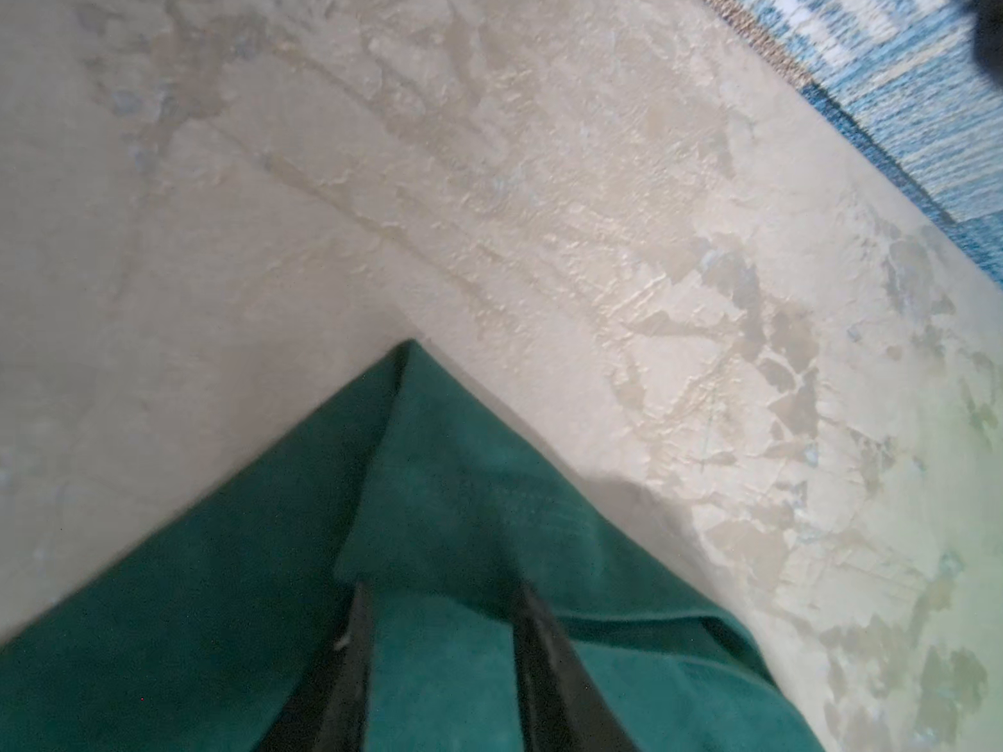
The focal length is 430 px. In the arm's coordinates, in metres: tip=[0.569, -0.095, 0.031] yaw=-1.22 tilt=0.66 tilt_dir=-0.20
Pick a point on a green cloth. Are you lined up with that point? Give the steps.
Green cloth: at (186, 646)
Going straight down, the gripper lands at: (423, 582)
Gap right in the picture ≈ -0.050 m
Gap up in the picture ≈ -0.003 m
Picture right, in the arm's axes = (cos(yaw), sin(yaw)) = (cos(-1.22), sin(-1.22)) = (0.344, -0.939)
Picture up, in the arm's axes = (-sin(yaw), cos(yaw)) = (0.939, 0.344)
Move = gap right * picture right + gap up * picture up = -0.050 * (0.344, -0.939) + (-0.003) * (0.939, 0.344) = (-0.020, 0.046) m
Target = tip + move = (0.569, -0.095) + (-0.020, 0.046) = (0.549, -0.049) m
Length of the move = sqrt((-0.020)^2 + 0.046^2) = 0.050 m
Lined up (within 0.02 m)? 0.050 >= 0.02, so no
